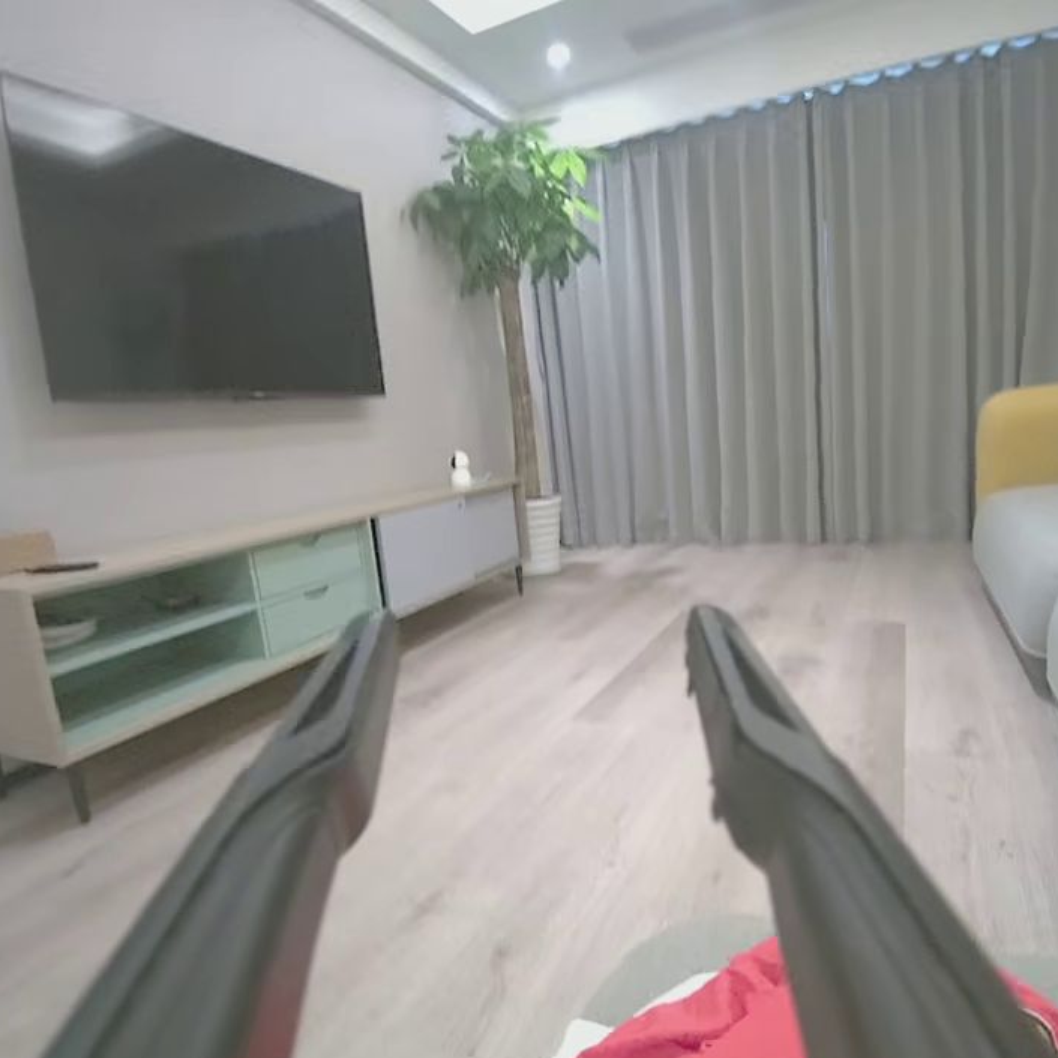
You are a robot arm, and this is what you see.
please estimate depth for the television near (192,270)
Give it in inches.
Approximately 77.6 inches.

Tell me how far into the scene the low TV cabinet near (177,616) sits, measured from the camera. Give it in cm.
That's 178.9 centimetres.

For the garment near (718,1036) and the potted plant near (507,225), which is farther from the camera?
The farther one is the potted plant.

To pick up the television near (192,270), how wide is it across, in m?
About 0.714 metres across.

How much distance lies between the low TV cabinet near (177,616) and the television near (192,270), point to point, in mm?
Best guess: 948 millimetres.

